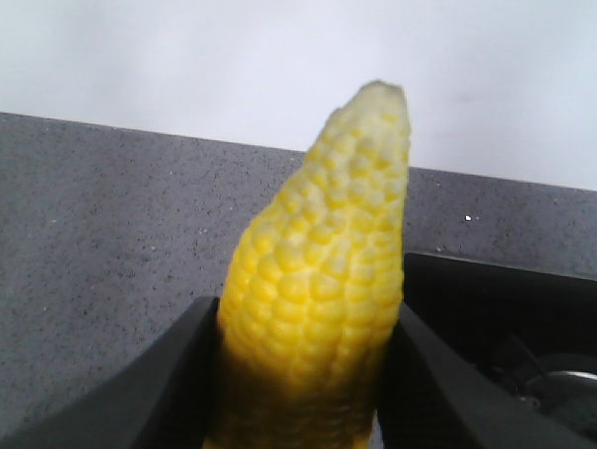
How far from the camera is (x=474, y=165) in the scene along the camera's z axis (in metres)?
0.520

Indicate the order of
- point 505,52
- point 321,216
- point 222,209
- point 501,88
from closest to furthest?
point 321,216, point 505,52, point 501,88, point 222,209

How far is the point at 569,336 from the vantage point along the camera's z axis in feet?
1.396

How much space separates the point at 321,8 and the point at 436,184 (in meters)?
0.220

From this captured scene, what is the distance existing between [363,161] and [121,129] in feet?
1.734

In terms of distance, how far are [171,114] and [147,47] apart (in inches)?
3.75

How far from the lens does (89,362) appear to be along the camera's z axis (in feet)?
1.390

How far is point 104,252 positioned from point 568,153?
46.5 cm

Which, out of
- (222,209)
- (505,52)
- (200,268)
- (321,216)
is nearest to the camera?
(321,216)

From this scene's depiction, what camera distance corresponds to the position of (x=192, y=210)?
19.88 inches

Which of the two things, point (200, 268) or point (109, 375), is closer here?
point (109, 375)

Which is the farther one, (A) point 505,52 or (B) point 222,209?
(B) point 222,209

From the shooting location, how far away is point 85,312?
44.8 cm

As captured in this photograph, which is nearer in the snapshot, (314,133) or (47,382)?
(47,382)

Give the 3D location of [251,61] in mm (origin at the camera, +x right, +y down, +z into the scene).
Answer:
(-44, -155, 459)

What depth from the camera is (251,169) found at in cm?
53.0

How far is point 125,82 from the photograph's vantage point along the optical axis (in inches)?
20.47

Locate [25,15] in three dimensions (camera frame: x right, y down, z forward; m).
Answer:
(-0.259, -0.199, 0.461)

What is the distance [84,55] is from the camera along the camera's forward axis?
496 mm

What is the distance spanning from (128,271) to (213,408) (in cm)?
39.3

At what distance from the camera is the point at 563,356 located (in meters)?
0.408

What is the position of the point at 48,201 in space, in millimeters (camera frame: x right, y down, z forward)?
(-262, -24, 515)

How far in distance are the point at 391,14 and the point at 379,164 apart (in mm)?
342
